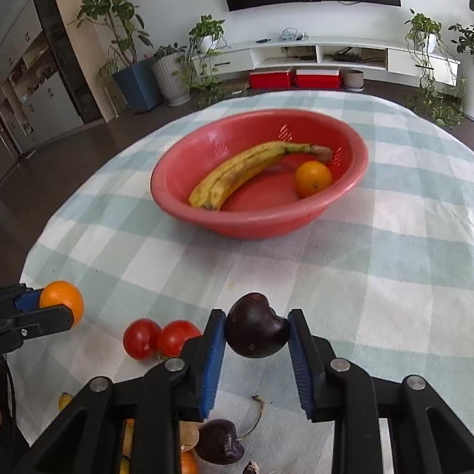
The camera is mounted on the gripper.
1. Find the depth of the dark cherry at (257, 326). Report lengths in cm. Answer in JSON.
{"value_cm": 10.8}
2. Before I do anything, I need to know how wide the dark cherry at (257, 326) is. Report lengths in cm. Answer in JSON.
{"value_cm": 3.0}
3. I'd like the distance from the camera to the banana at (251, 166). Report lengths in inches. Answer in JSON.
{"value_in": 10.1}
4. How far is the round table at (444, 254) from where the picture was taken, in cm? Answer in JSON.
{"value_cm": 17.5}
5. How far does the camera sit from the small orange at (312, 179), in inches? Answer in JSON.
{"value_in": 8.6}
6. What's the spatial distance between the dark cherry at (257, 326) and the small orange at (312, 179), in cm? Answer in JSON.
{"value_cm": 15.5}
